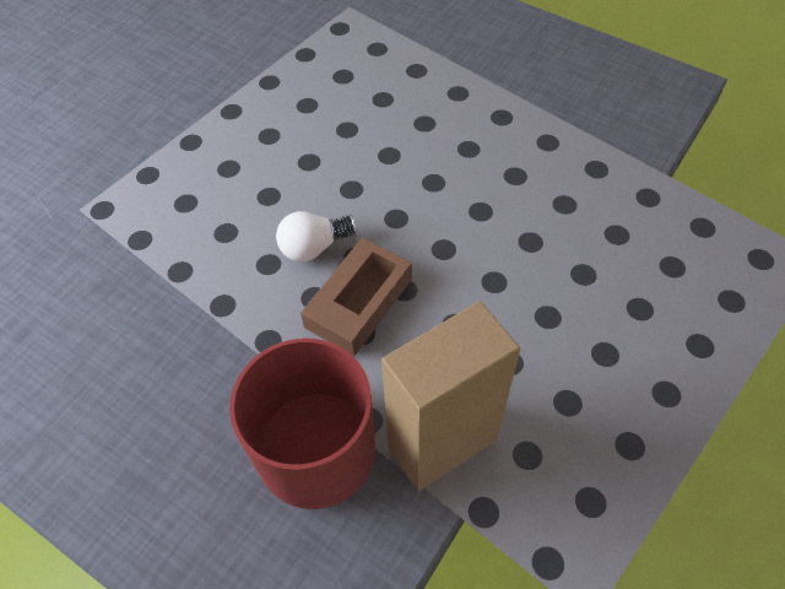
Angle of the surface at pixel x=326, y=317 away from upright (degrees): 90
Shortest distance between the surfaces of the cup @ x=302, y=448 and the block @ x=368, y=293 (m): 0.031
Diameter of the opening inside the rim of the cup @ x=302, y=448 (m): 0.071
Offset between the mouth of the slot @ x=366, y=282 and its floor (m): 0.019
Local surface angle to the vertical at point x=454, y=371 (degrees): 90
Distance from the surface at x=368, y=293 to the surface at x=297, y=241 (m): 0.061
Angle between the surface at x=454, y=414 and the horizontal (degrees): 90
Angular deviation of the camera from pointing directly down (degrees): 32
